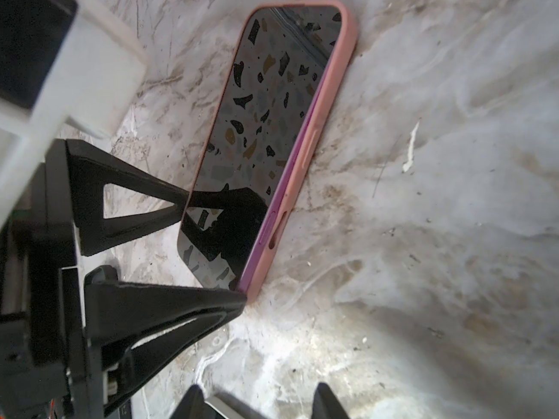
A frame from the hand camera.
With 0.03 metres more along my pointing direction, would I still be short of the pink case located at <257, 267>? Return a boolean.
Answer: True
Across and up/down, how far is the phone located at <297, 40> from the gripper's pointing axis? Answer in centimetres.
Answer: right: 2.1; up: 10.3
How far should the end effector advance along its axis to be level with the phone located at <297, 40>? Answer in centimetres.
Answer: 10.6
